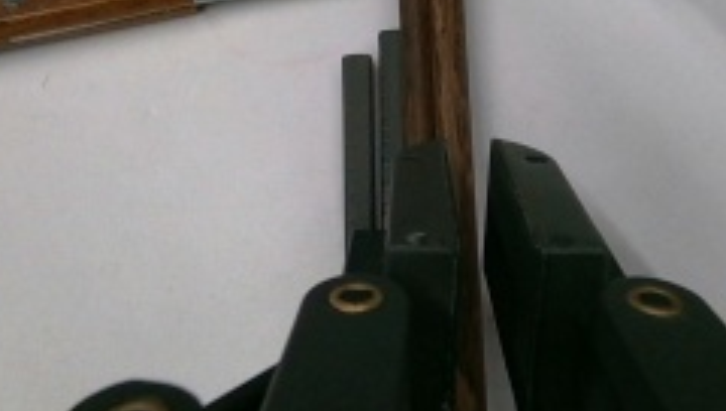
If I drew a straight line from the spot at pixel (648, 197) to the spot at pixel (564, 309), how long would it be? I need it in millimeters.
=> about 59 mm
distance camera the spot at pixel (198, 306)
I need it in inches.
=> about 4.9 in
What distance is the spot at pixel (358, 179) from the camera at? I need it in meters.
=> about 0.115 m
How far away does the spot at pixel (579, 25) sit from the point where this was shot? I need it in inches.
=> about 5.2 in
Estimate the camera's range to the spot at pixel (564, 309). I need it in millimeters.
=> about 72 mm
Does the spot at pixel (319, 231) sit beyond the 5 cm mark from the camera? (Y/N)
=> Y
